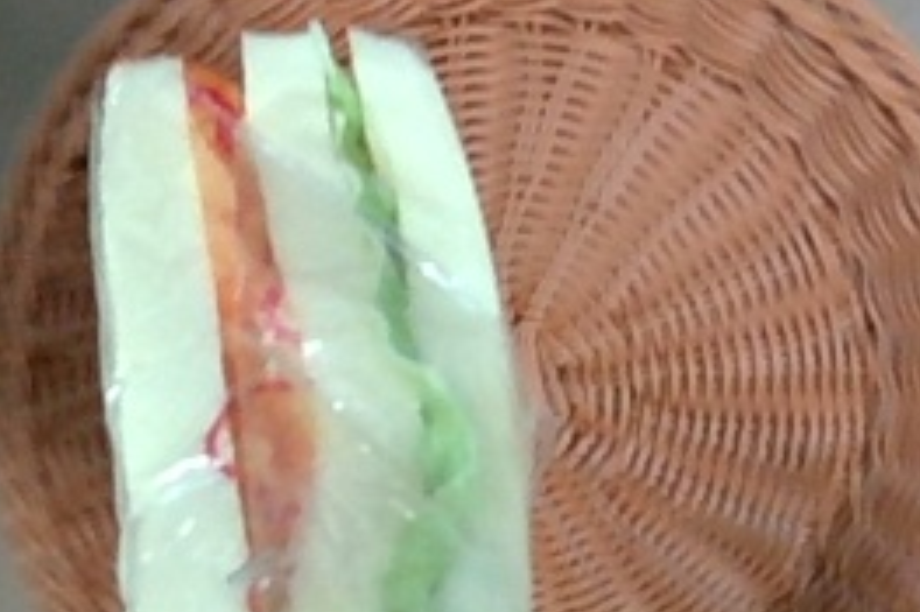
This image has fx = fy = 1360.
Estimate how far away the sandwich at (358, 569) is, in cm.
14.4
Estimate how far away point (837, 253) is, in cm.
39.2
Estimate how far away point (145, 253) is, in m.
0.149
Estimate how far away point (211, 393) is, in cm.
13.9
